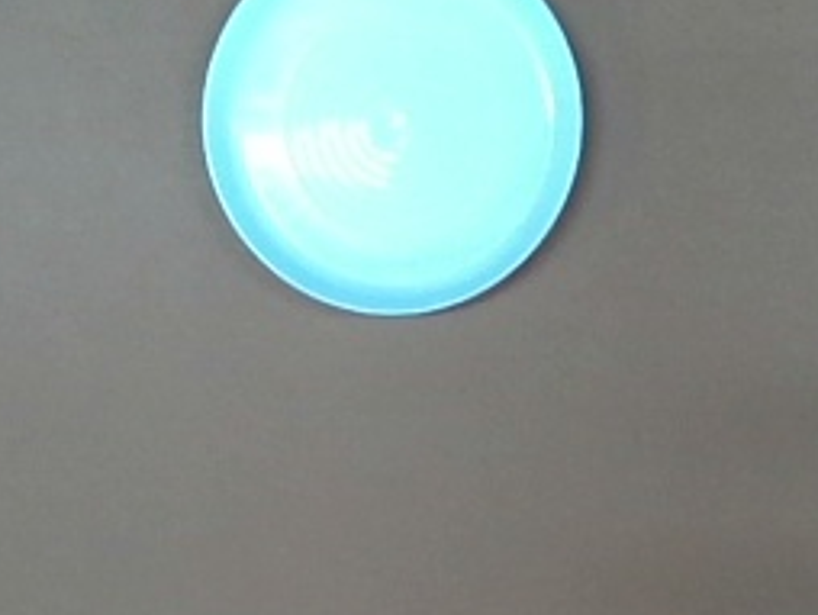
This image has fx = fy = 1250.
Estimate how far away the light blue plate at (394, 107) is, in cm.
61.0
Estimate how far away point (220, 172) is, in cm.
61.2
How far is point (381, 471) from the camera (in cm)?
65.4
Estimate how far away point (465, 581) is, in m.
0.662
